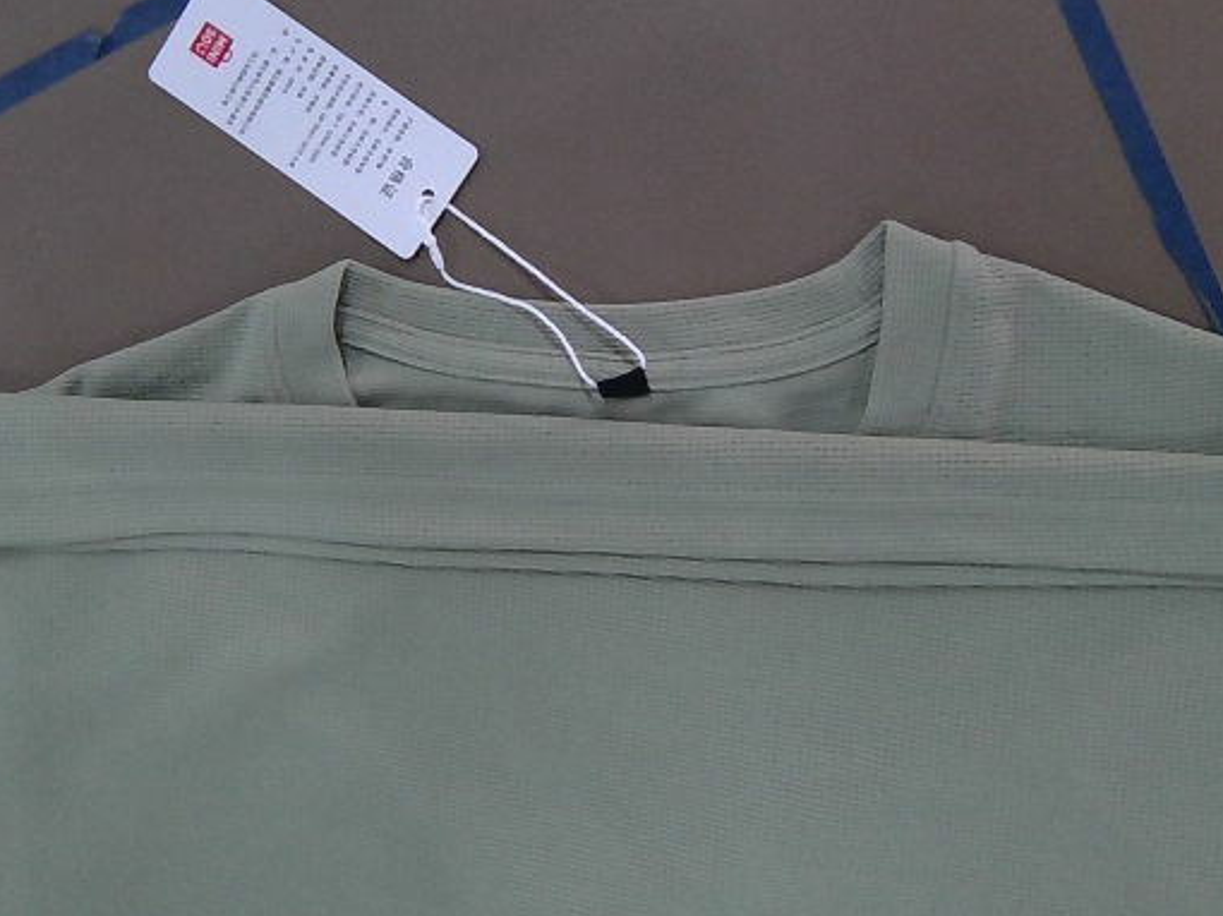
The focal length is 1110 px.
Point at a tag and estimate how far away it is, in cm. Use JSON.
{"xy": [241, 63], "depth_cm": 33.1}
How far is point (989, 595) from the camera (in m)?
0.325
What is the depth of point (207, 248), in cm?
33.8
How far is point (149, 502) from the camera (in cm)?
34.7
